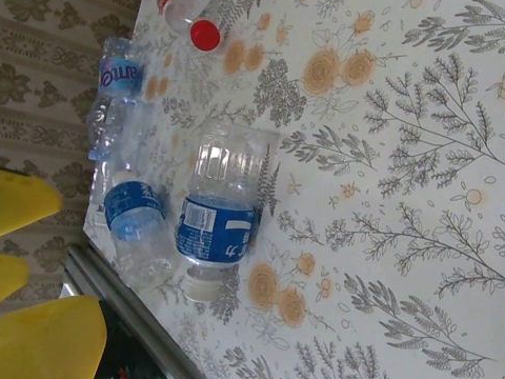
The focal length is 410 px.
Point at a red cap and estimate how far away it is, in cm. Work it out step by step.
Pixel: (205, 35)
Edge pixels: (194, 45), (214, 25)
Span in pixels = sqrt((214 - 194)^2 + (45 - 25)^2) = 28 px
Physical span: about 3.2 cm
Depth = focal length * physical span / span in pixels = 410 * 3.2 / 28 = 46.9 cm
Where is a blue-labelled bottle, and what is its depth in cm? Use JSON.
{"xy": [217, 222], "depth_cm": 34.3}
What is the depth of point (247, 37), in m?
0.451
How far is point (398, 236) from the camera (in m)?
0.275
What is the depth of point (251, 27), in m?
0.449
